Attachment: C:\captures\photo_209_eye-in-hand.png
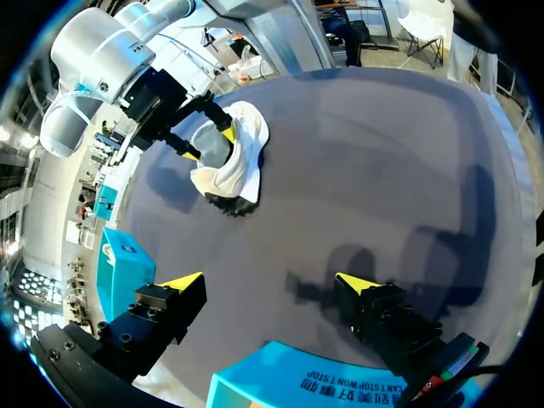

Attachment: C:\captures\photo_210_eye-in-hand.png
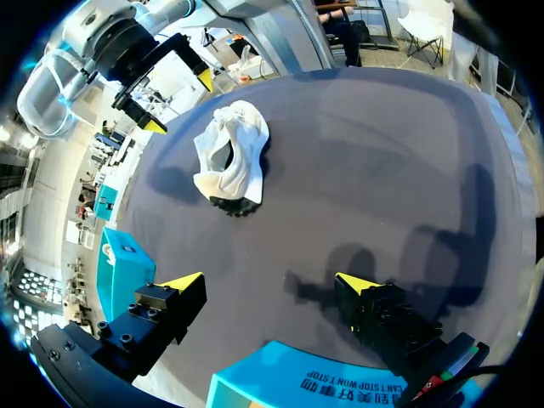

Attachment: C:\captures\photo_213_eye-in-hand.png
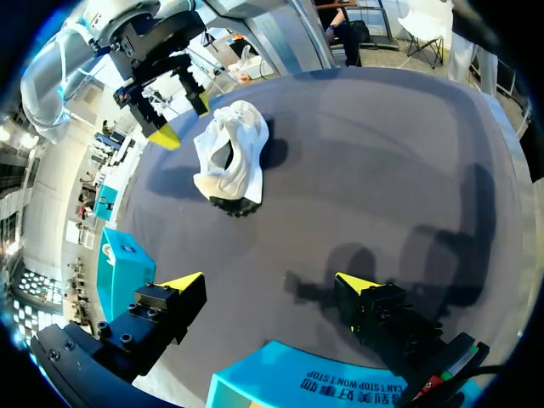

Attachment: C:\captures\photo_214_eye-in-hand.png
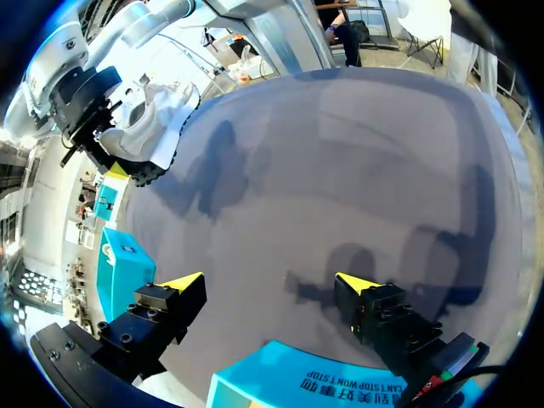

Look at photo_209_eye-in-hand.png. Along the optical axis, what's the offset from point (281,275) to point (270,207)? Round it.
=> 0.05 m.
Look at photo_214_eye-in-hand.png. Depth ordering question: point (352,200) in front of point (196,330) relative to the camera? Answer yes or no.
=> Yes.
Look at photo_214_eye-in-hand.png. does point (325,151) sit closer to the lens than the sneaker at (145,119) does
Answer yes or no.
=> No.
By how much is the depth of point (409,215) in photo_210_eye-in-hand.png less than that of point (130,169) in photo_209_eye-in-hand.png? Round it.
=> 1.00 m.
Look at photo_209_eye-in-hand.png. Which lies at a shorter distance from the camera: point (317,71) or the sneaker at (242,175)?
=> The sneaker at (242,175).
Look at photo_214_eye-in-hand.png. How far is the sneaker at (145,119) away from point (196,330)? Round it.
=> 0.43 m.
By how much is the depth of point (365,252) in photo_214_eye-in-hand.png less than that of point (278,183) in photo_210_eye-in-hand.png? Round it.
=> 0.10 m.
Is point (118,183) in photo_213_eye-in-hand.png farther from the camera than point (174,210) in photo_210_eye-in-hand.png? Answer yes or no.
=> Yes.
